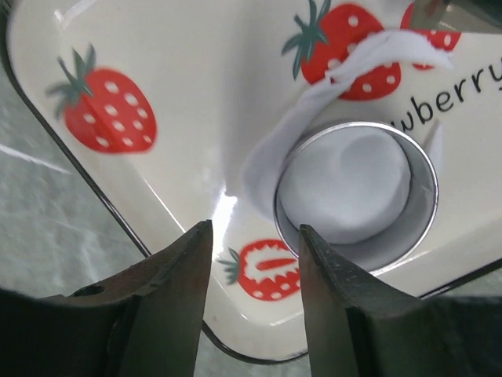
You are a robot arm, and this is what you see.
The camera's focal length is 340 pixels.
Considering the gripper fingers open to 6in, is the white dough narrow enough to fit between them? Format: JSON -> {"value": true}
Considering only the vertical axis of the image, is the strawberry plate at [158, 82] down or up from the white dough? Format: JSON -> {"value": "up"}
The strawberry plate at [158, 82] doesn't move. Which way, right or left, does the white dough need to travel in the image to reach it? Format: JSON -> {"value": "left"}
